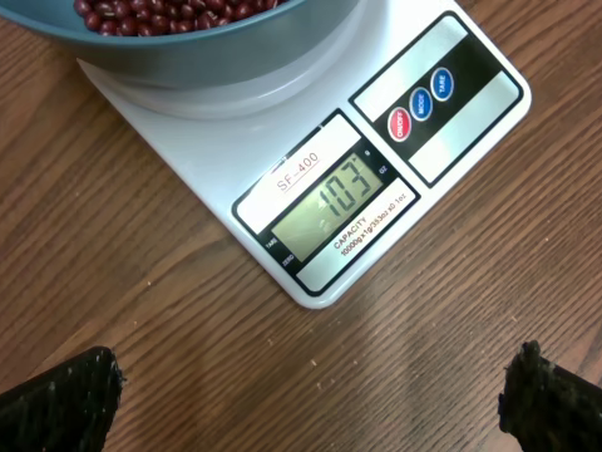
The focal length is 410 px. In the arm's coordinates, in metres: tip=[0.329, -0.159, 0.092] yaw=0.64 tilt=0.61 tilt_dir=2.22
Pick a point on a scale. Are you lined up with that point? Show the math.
Scale: at (321, 150)
Going straight down, the gripper lands at: (318, 331)
Offset right in the picture ≈ 0.002 m
Offset up in the picture ≈ 0.081 m
Picture right, in the arm's axes = (cos(yaw), sin(yaw)) = (cos(0.64), sin(0.64)) = (0.802, 0.597)
Picture up, in the arm's axes = (-sin(yaw), cos(yaw)) = (-0.597, 0.802)
Move = offset right · picture right + offset up · picture up = 0.002 · (0.802, 0.597) + 0.081 · (-0.597, 0.802) = (-0.047, 0.066) m
Target = tip + move = (0.329, -0.159) + (-0.047, 0.066) = (0.282, -0.093) m
Distance to move = √((-0.047)² + 0.066²) = 0.081 m
Lined up (within 0.02 m)? 0.081 ≥ 0.02, so no
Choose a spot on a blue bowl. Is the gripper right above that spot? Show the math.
Blue bowl: at (223, 55)
Going straight down, the gripper lands at: (318, 331)
Offset right in the picture ≈ -0.028 m
Offset up in the picture ≈ 0.088 m
Picture right, in the arm's axes = (cos(yaw), sin(yaw)) = (cos(0.64), sin(0.64)) = (0.802, 0.597)
Picture up, in the arm's axes = (-sin(yaw), cos(yaw)) = (-0.597, 0.802)
Move = offset right · picture right + offset up · picture up = -0.028 · (0.802, 0.597) + 0.088 · (-0.597, 0.802) = (-0.075, 0.054) m
Target = tip + move = (0.329, -0.159) + (-0.075, 0.054) = (0.254, -0.105) m
Distance to move = √((-0.075)² + 0.054²) = 0.092 m
Lined up (within 0.02 m)? 0.092 ≥ 0.02, so no
